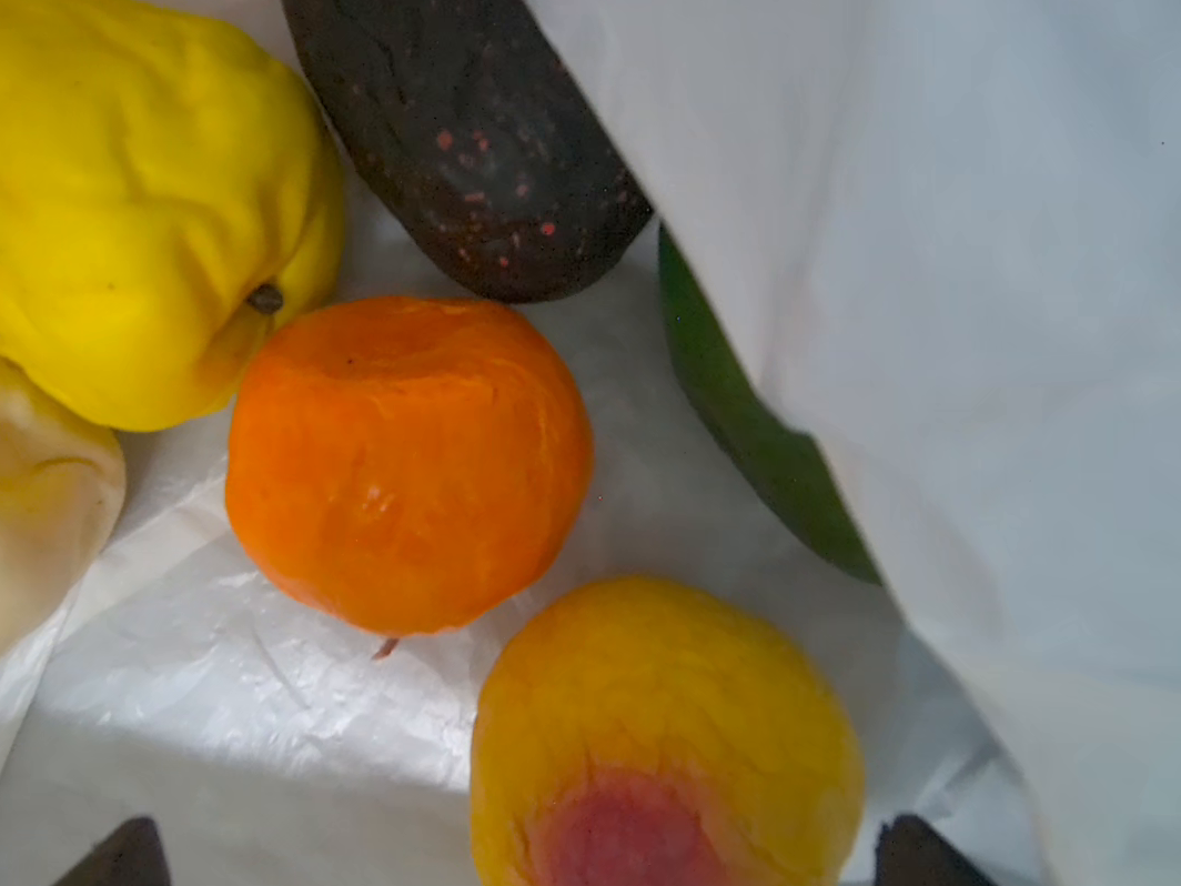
1. Measuring each object's horizontal distance from the right edge of the image, which is closer, the lumpy yellow fruit near column 89, row 198 or the orange near column 410, row 464?
The orange
2. Which of the lumpy yellow fruit near column 89, row 198 or the yellow-red peach would a right-to-left scan of the image pass over first?
The yellow-red peach
3. If the yellow-red peach is going to bump into the orange near column 410, row 464 by moving sideways, it has to move which way in the picture, right or left?
Left
4. Scanning the photo from top to bottom, do you reach the orange near column 410, row 464 before the yellow-red peach?
Yes
